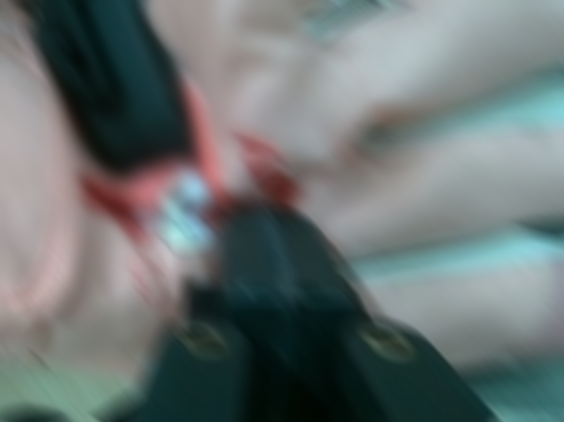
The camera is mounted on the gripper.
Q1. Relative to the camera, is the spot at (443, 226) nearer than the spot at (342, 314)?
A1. No.

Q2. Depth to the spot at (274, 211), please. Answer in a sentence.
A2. The spot at (274, 211) has a depth from the camera of 9.6 centimetres.

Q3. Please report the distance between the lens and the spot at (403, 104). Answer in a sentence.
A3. In this image, the depth of the spot at (403, 104) is roughly 8.4 centimetres.

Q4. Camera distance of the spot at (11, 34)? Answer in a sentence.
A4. The image puts the spot at (11, 34) at a depth of 8.9 centimetres.

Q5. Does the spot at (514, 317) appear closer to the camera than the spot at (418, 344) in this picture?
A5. No.

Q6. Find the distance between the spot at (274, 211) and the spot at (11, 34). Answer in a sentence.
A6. The segment joining the spot at (274, 211) and the spot at (11, 34) has a length of 5.5 centimetres.

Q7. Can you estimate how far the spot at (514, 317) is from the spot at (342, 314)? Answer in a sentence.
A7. The 3D distance between the spot at (342, 314) and the spot at (514, 317) comes to 3.6 centimetres.

